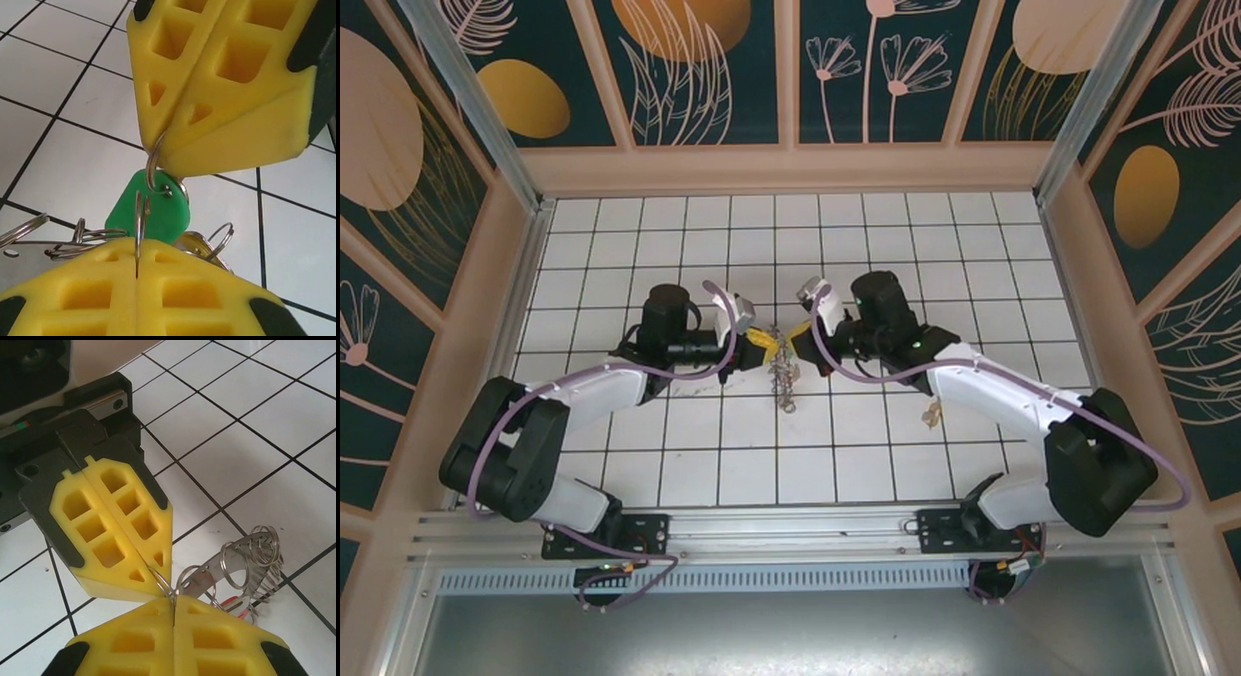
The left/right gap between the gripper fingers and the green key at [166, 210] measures 8 mm to the right.
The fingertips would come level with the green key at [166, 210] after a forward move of 12 mm.
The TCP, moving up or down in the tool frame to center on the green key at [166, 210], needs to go 6 mm up.
